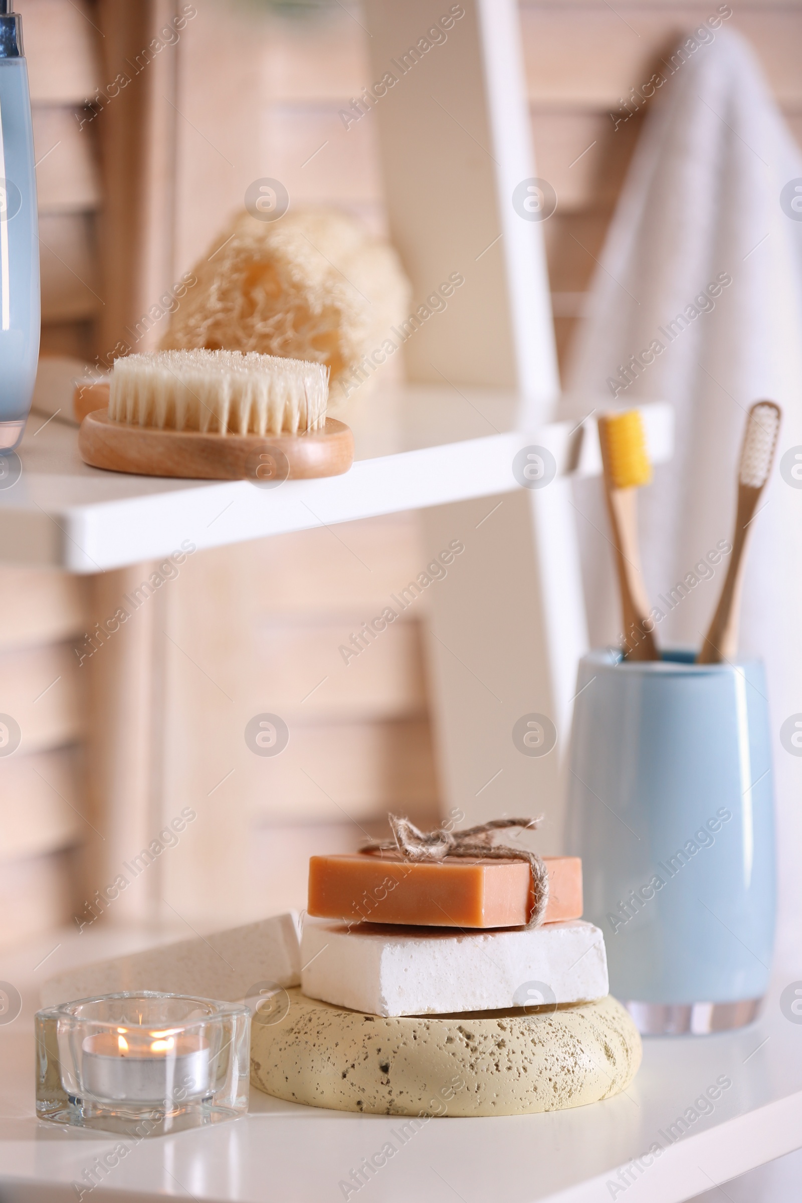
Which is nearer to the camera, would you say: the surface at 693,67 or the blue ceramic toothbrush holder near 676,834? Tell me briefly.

the blue ceramic toothbrush holder near 676,834

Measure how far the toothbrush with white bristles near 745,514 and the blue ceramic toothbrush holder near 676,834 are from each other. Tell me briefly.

~4.2 inches

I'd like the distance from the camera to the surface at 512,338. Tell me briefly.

Roughly 29.5 inches from the viewpoint.

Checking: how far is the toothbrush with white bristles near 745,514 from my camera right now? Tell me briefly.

27.3 inches from the camera.

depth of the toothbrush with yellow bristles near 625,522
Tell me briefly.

It's about 28.1 inches away.

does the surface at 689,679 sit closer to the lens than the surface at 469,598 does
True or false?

True

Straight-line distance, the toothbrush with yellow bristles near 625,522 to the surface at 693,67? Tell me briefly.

Roughly 10.6 inches.

